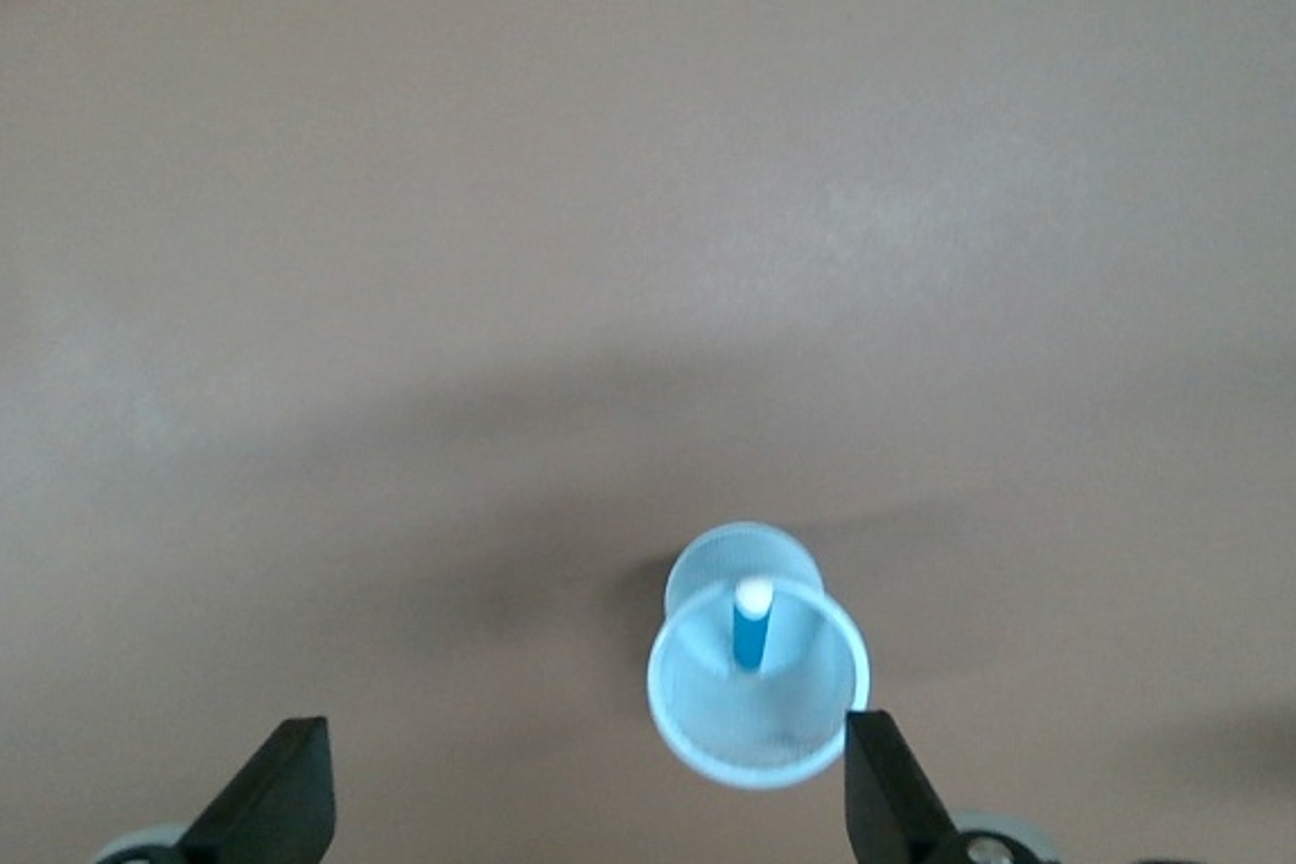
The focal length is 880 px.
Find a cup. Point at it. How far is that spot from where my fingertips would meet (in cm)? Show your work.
Where the fingertips would meet: at (589, 732), depth ≈ 16.4 cm
Cup: at (698, 738), depth ≈ 38.4 cm
Ahead = object depth − fingertip depth = 38.4 − 16.4 = 22.0 cm
Right of the fingertips ≈ 3.4 cm
Down from the fingertips ≈ 8.3 cm
Total distance = √(ahead² + right² + down²) = √(22.0² + 3.4² + 8.3²) = 23.8 cm
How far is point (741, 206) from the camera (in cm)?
42.9
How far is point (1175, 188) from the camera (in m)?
0.411
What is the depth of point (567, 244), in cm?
43.8
